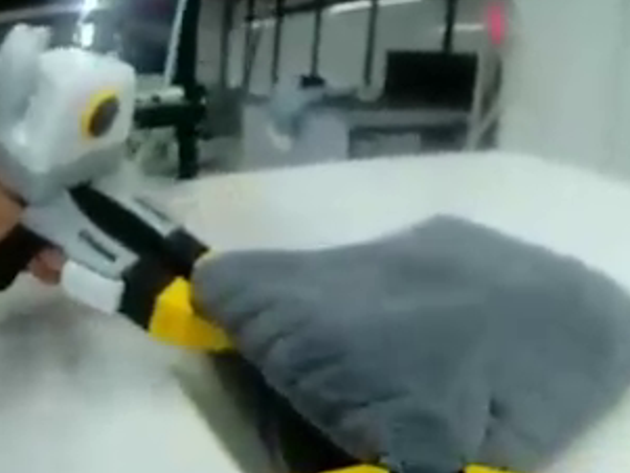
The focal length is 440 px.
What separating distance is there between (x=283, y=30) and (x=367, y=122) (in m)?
3.642

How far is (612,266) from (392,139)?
6.861ft

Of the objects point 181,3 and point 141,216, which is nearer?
point 141,216

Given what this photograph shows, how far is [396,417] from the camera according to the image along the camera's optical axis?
0.398 ft

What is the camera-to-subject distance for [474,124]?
2.620 meters

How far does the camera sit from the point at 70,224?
22.6 centimetres

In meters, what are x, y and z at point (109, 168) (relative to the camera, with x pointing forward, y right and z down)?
(0.270, -0.137, -0.045)

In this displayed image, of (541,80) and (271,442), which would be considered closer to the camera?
(271,442)

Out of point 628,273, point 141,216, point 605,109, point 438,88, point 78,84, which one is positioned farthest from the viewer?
point 438,88

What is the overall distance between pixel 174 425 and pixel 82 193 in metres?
0.150

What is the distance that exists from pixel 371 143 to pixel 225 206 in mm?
1878

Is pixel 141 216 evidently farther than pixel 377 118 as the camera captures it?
No

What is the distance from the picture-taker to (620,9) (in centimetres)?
180.4

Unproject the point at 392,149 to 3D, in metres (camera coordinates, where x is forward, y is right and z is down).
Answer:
(2.397, 0.418, -0.482)

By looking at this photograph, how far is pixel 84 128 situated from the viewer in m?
0.218

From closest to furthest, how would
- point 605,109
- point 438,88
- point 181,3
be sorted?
point 181,3, point 605,109, point 438,88

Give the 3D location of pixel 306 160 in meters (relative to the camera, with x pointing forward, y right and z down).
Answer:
(2.408, -0.052, -0.415)

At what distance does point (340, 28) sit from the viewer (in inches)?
175.31

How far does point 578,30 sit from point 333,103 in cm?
149.7

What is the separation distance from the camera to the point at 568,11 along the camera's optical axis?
206.5 centimetres

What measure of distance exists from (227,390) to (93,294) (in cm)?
8.9

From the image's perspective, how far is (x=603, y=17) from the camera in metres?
1.902

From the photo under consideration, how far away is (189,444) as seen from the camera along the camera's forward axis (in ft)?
0.604
